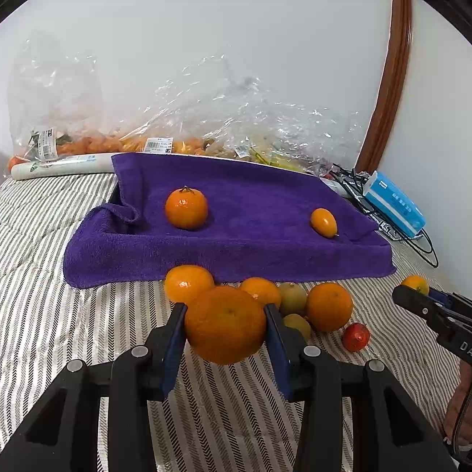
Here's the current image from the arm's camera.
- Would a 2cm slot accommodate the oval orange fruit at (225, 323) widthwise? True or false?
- false
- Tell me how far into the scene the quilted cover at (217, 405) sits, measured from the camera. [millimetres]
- It's about 111mm away.
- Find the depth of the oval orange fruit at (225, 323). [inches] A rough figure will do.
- 4in or so.
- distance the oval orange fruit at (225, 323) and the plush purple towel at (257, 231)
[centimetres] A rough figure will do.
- It's about 17cm.
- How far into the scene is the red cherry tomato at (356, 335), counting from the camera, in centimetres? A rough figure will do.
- It's about 15cm away.
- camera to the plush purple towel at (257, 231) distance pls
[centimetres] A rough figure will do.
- Roughly 25cm.
